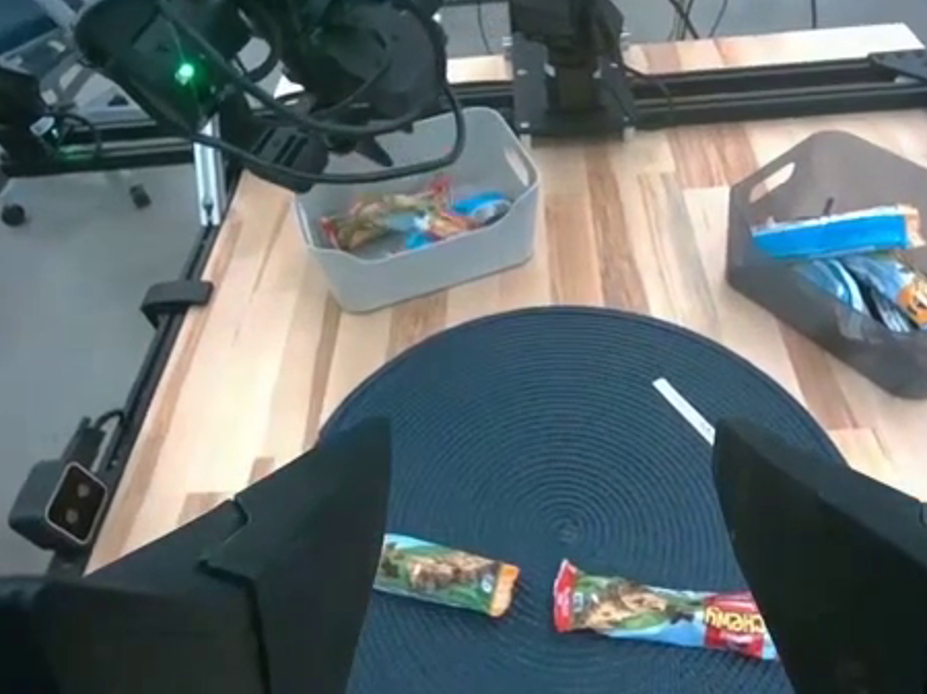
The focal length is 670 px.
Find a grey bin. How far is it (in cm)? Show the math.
Location: (398, 272)
Endpoints: (323, 274), (534, 165)
Size in the image = sqrt((534 - 323)^2 + (274 - 165)^2) = 237 px
Real size: about 20.1 cm
Distance from the camera = focal length * real size / size in the image = 670 * 20.1 / 237 = 56.8 cm
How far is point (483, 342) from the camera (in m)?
0.537
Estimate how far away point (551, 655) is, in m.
0.380
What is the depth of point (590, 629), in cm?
37.4
